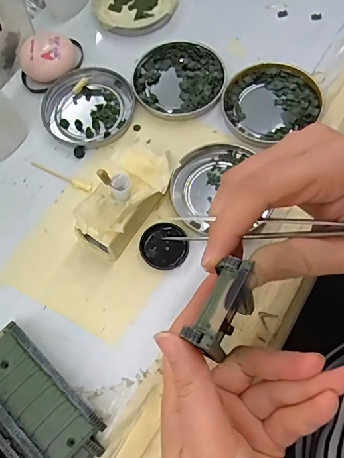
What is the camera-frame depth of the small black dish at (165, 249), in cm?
30.3
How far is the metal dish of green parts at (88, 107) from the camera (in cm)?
35.1
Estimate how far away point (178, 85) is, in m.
0.35
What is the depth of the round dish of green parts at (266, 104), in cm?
33.6
